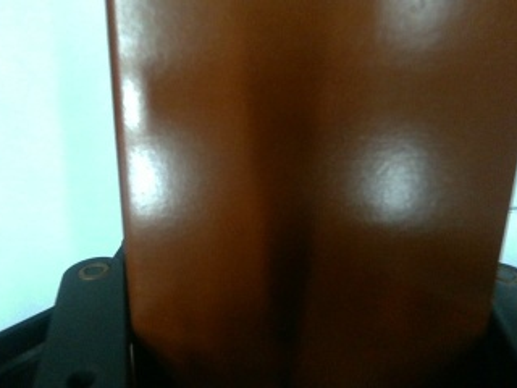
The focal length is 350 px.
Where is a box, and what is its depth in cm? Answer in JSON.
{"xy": [319, 186], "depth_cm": 5.6}
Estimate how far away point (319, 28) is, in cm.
5.0
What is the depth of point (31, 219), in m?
0.217
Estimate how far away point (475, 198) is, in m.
0.055
